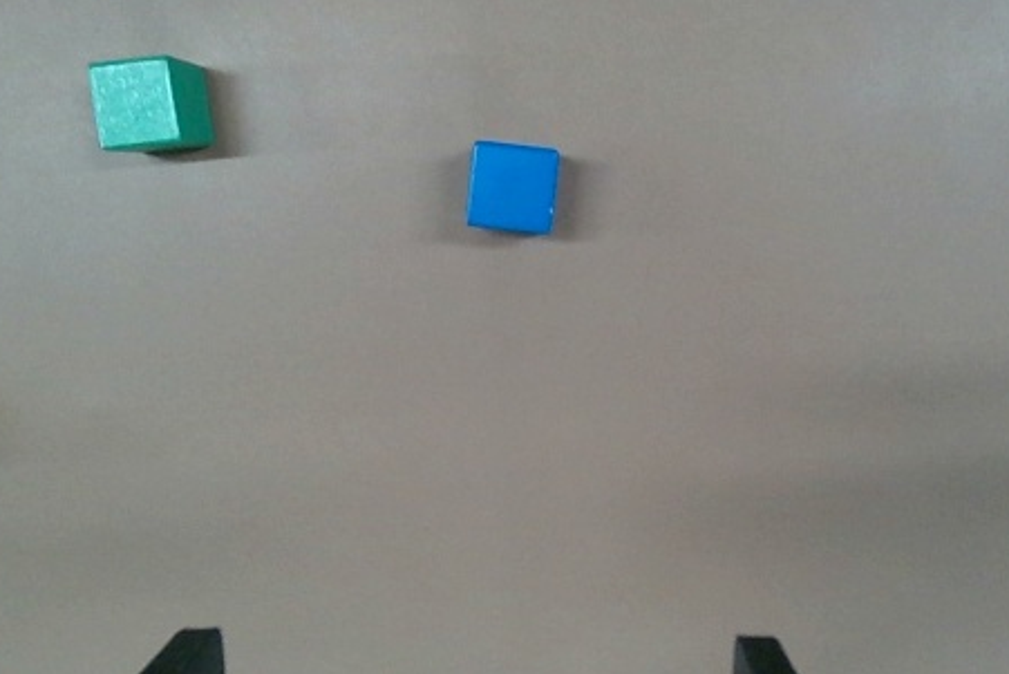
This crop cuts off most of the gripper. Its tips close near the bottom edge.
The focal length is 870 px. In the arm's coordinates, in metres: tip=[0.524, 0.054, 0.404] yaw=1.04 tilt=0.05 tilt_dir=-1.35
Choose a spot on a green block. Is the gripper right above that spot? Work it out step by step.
Green block: at (148, 101)
Spot straight below the gripper: (544, 339)
Offset right in the picture ~ -0.227 m
Offset up in the picture ~ 0.148 m
Picture right, in the arm's axes = (cos(yaw), sin(yaw)) = (cos(1.04), sin(1.04)) = (0.506, 0.862)
Picture up, in the arm's axes = (-sin(yaw), cos(yaw)) = (-0.862, 0.506)
Move = offset right * picture right + offset up * picture up = -0.227 * (0.506, 0.862) + 0.148 * (-0.862, 0.506) = (-0.242, -0.121) m
Target = tip + move = (0.524, 0.054) + (-0.242, -0.121) = (0.282, -0.067) m
Length of the move = sqrt((-0.242)**2 + (-0.121)**2) = 0.271 m
Lined up (within 0.02 m)? 0.271 >= 0.02, so no
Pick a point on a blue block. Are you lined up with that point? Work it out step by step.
Blue block: at (511, 175)
Spot straight below the gripper: (544, 339)
Offset right in the picture ~ -0.017 m
Offset up in the picture ~ 0.104 m
Picture right, in the arm's axes = (cos(yaw), sin(yaw)) = (cos(1.04), sin(1.04)) = (0.506, 0.862)
Picture up, in the arm's axes = (-sin(yaw), cos(yaw)) = (-0.862, 0.506)
Move = offset right * picture right + offset up * picture up = -0.017 * (0.506, 0.862) + 0.104 * (-0.862, 0.506) = (-0.098, 0.038) m
Target = tip + move = (0.524, 0.054) + (-0.098, 0.038) = (0.426, 0.092) m
Length of the move = sqrt((-0.098)**2 + 0.038**2) = 0.105 m
Lined up (within 0.02 m)? 0.105 >= 0.02, so no
